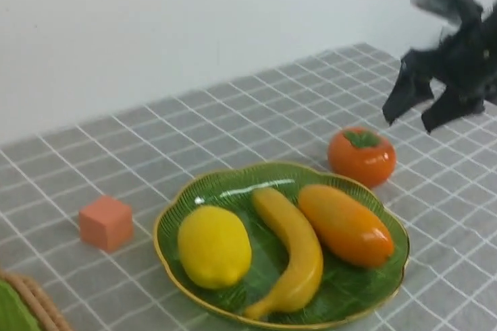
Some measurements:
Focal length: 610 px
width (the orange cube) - 5 cm
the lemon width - 6 cm
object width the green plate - 24 cm
